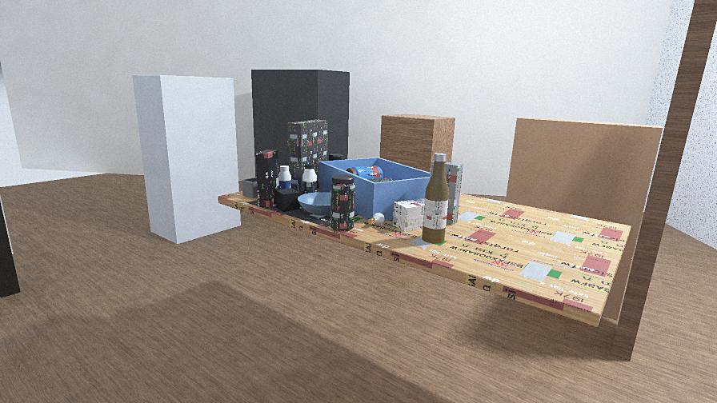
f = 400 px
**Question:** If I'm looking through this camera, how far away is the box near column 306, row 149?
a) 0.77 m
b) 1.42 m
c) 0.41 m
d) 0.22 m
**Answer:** b) 1.42 m

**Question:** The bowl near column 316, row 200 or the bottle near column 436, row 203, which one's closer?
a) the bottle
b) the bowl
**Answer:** a) the bottle

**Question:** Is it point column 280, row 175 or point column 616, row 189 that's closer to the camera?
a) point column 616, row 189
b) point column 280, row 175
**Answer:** b) point column 280, row 175

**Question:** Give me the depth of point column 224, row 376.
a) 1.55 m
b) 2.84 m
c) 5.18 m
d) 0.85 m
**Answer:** a) 1.55 m

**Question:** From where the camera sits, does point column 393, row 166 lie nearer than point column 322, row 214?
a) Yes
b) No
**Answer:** b) No

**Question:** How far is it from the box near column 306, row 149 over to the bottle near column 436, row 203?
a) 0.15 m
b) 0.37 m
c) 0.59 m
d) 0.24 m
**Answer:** c) 0.59 m

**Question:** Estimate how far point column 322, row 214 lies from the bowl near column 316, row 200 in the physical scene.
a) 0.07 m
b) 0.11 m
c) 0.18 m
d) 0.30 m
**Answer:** b) 0.11 m

